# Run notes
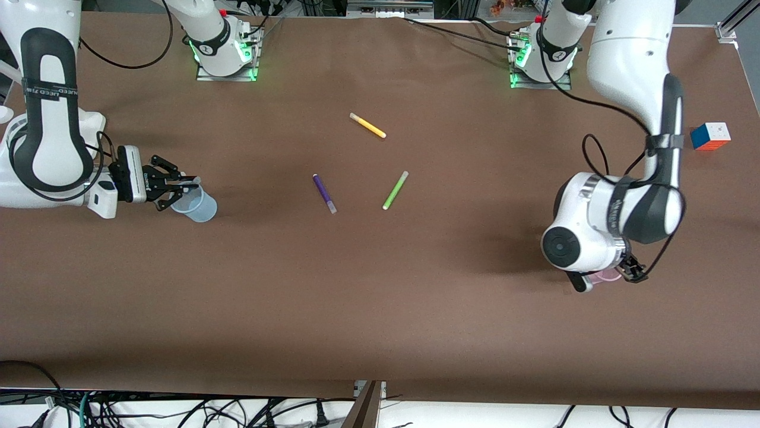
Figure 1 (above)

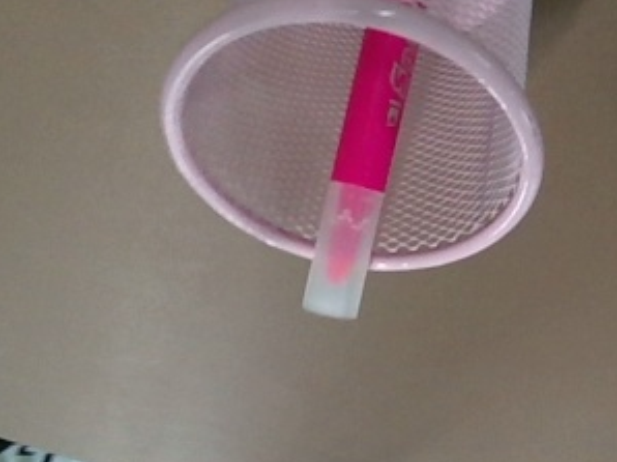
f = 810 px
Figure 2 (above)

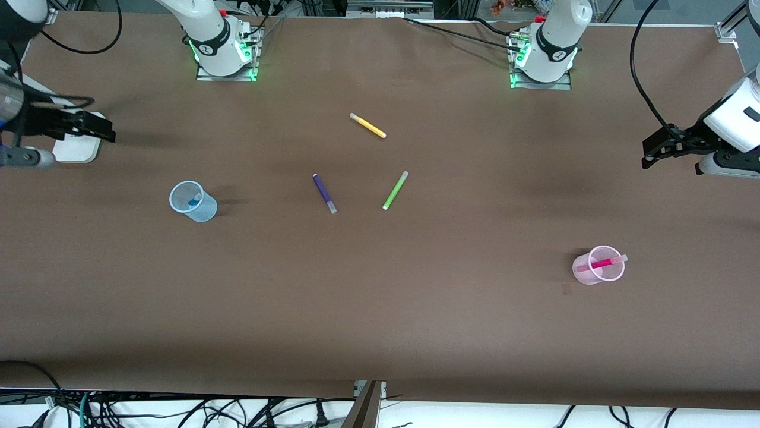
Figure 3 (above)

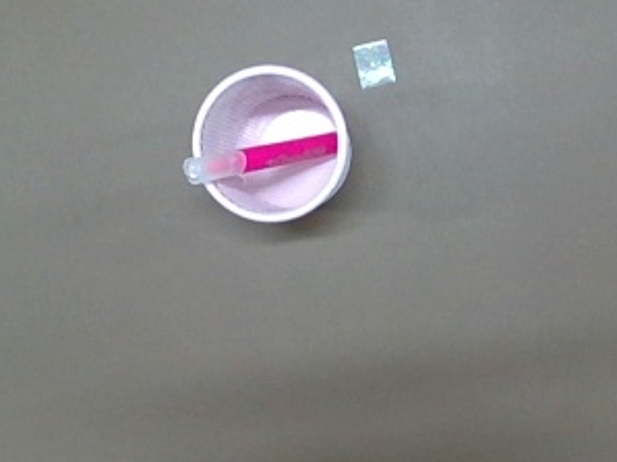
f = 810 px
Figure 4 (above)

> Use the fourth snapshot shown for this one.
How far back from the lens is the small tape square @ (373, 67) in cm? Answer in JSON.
{"value_cm": 55.4}
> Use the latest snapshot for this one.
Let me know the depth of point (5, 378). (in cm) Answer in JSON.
{"value_cm": 59.4}
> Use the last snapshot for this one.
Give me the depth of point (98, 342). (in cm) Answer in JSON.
{"value_cm": 58.5}
